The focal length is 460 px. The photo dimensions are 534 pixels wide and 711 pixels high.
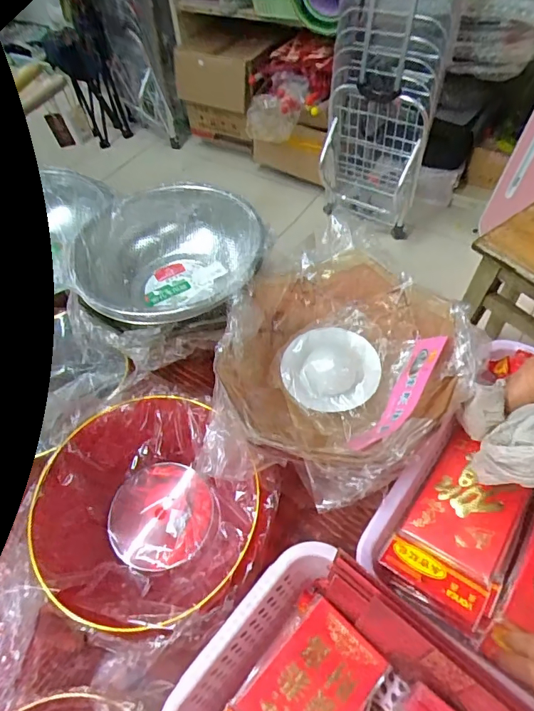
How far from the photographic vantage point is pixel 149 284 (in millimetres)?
668

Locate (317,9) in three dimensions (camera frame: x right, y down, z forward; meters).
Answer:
(0.138, -0.941, 1.244)

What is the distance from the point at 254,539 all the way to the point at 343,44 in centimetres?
129.0

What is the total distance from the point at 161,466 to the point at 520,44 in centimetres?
129.7

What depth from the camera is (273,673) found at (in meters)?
0.416

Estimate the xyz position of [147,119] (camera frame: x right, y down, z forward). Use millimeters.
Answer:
(-511, -1008, 1950)

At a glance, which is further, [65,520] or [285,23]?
[285,23]

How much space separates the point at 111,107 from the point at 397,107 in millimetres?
1277

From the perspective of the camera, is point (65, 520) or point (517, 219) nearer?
point (65, 520)

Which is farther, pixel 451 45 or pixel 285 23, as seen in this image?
pixel 285 23

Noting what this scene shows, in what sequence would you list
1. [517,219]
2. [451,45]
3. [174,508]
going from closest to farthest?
[174,508]
[517,219]
[451,45]

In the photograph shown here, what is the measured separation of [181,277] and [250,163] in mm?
1359

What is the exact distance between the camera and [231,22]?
5.080 feet

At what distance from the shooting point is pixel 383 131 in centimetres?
132.1

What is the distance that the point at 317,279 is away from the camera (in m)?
0.584

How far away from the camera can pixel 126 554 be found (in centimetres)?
49.6

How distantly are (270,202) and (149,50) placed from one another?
0.690 m

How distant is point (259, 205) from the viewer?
1811 mm

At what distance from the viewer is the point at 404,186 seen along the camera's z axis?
136.6 cm

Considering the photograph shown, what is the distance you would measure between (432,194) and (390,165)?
261mm

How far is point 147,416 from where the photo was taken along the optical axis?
541 mm

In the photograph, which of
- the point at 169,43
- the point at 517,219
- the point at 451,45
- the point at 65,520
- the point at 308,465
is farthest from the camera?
the point at 169,43

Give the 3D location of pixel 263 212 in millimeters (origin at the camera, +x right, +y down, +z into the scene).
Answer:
(-13, -573, 1830)
